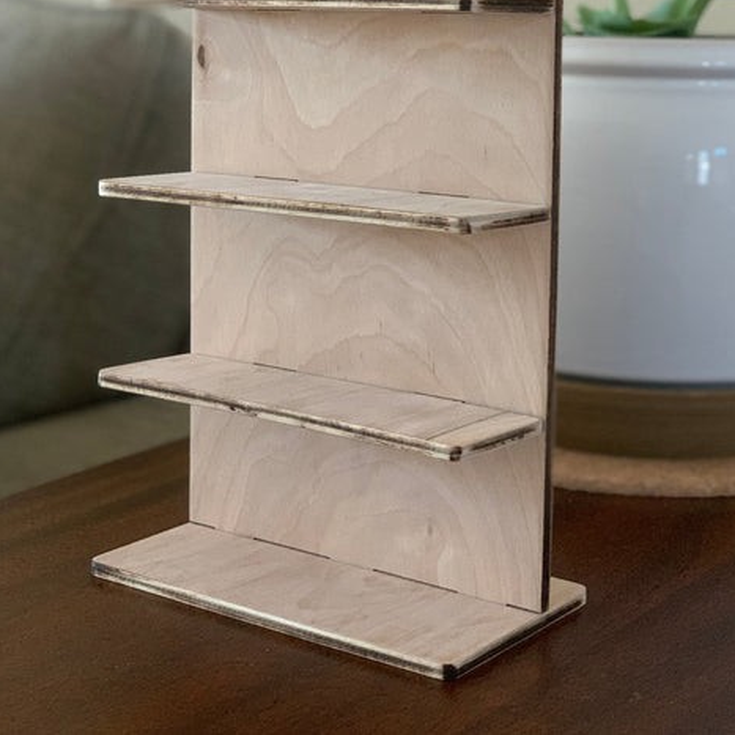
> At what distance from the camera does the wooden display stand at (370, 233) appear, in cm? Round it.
81 centimeters.
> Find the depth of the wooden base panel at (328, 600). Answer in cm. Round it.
78 centimeters.
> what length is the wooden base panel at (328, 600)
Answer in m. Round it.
0.18 meters.
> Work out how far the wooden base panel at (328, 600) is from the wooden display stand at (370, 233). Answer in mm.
141 millimeters.
